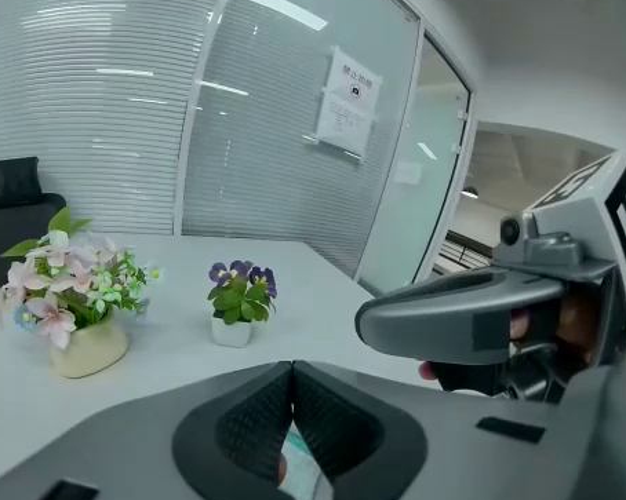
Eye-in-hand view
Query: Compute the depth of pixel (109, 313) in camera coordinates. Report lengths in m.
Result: It's 0.203m away.
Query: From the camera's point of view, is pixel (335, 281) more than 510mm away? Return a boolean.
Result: true
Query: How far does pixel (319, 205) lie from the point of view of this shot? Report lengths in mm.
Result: About 1066mm from the camera.
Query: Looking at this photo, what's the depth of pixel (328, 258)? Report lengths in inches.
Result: Estimated at 48.6in.
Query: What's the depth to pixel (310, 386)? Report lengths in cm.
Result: Roughly 8.3cm from the viewpoint.
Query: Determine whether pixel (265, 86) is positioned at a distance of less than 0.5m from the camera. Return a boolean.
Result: false
